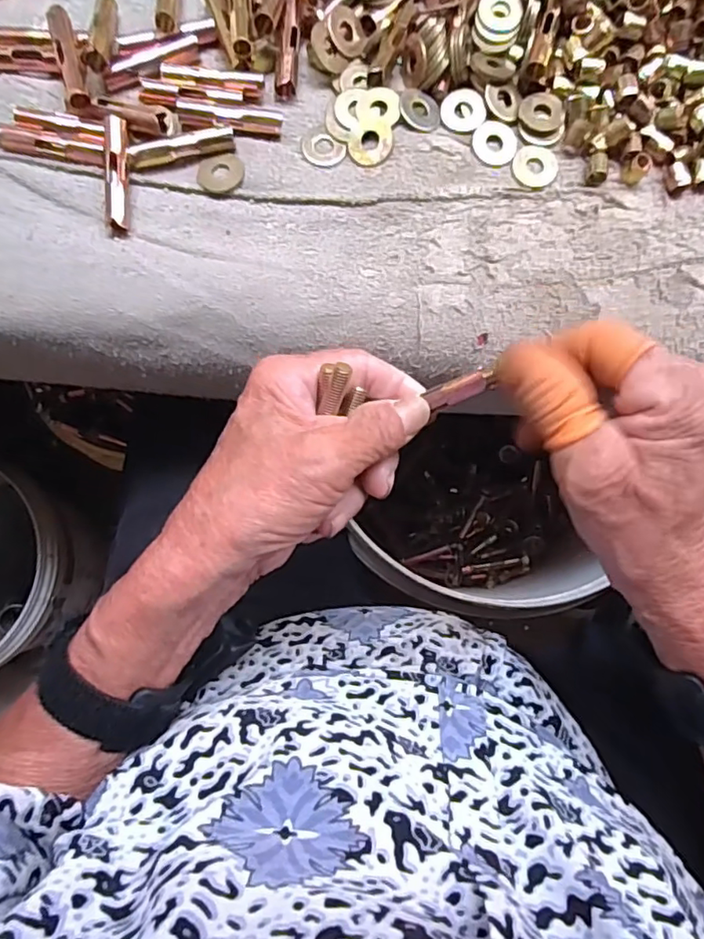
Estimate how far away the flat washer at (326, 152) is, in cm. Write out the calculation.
Endpoints: (300, 150), (346, 150)
Actual size ≈ 2.2 cm
Size in pixels = 346 - 300 = 46 px
Focal length ≈ 570 px
Distance from the camera = focal length × actual size / size in pixels = 570 × 2.2 / 46 = 27.3 cm
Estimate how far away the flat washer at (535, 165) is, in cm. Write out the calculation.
Endpoints: (511, 167), (558, 167)
Actual size ≈ 2.3 cm
Size in pixels = 558 - 511 = 47 px
Distance from the camera = focal length × actual size / size in pixels = 570 × 2.3 / 47 = 27.9 cm
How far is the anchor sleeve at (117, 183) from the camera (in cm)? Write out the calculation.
Endpoints: (115, 115), (117, 236)
Actual size ≈ 5.4 cm
Size in pixels = √((117 - 115)² + (236 - 115)²) = 121 px
Distance from the camera = focal length × actual size / size in pixels = 570 × 5.4 / 121 = 25.4 cm
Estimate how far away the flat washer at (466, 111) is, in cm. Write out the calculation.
Endpoints: (439, 111), (486, 111)
Actual size ≈ 2.3 cm
Size in pixels = 486 - 439 = 47 px
Distance from the camera = focal length × actual size / size in pixels = 570 × 2.3 / 47 = 27.9 cm
